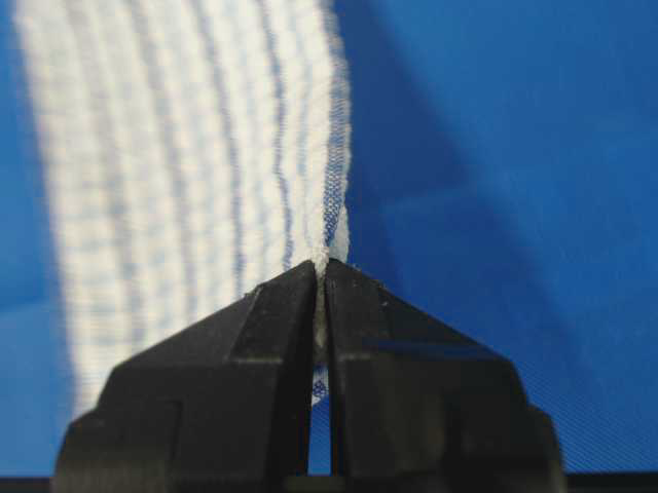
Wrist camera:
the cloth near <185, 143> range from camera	24.2 cm.
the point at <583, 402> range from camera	20.7 cm.
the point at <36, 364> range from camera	23.9 cm.
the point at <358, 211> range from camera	24.1 cm.
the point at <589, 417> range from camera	20.6 cm.
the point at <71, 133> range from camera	25.1 cm.
